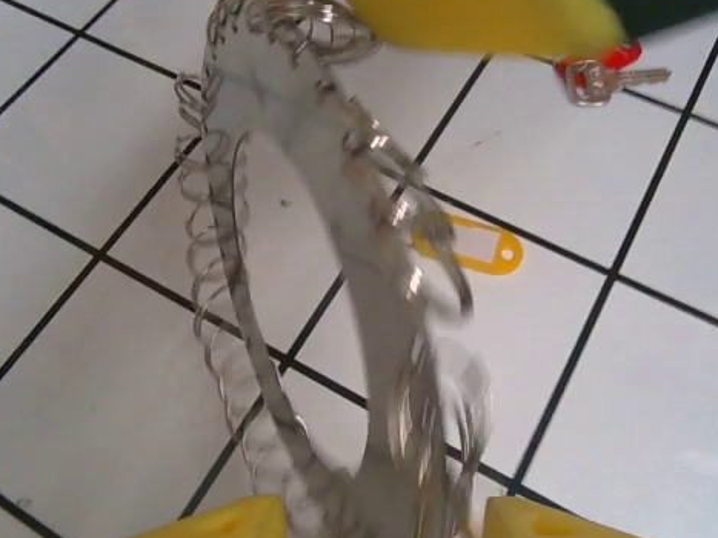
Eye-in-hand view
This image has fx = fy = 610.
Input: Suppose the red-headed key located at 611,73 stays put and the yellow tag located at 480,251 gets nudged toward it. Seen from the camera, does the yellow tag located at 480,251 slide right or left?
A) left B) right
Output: B)
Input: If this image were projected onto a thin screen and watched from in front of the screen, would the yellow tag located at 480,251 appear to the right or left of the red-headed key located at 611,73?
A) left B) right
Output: A)
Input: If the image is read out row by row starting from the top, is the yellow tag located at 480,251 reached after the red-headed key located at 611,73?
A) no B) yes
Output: B)
